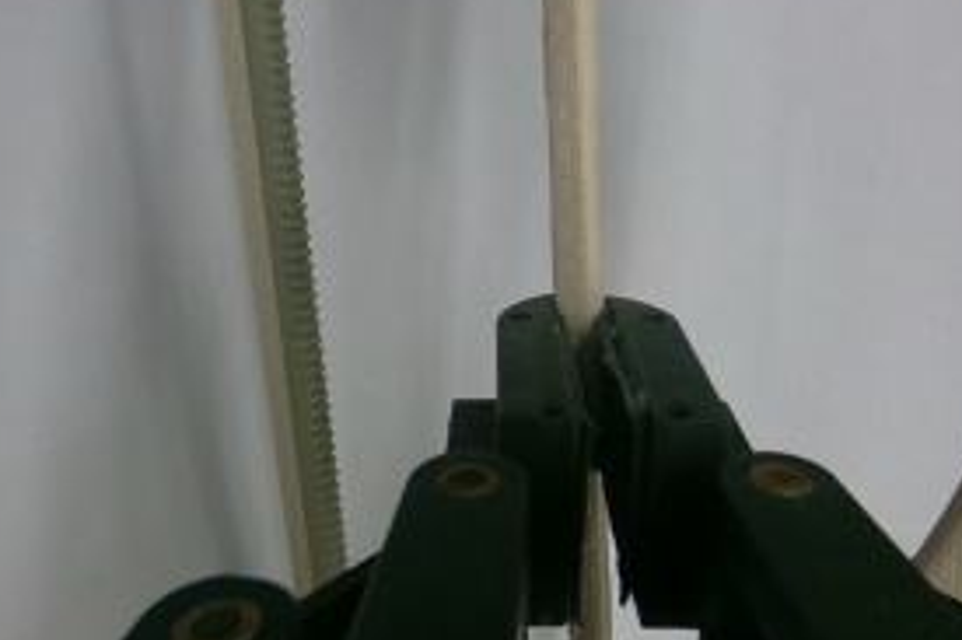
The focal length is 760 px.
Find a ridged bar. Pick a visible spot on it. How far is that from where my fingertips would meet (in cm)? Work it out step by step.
Where the fingertips would meet: pixel (576, 358), depth: about 11.2 cm
Ridged bar: pixel (274, 246), depth: about 14.1 cm
Ahead = object depth - fingertip depth = 14.1 - 11.2 = 2.9 cm
Right of the fingertips: about -5.4 cm
Down from the fingertips: about -1.9 cm
Total distance = sqrt(ahead^2 + right^2 + down^2) = sqrt(2.9^2 + (-5.4)^2 + (-1.9)^2) = 6.4 cm
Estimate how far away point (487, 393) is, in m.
0.180
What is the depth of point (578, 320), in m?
0.090
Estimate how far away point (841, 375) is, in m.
0.267
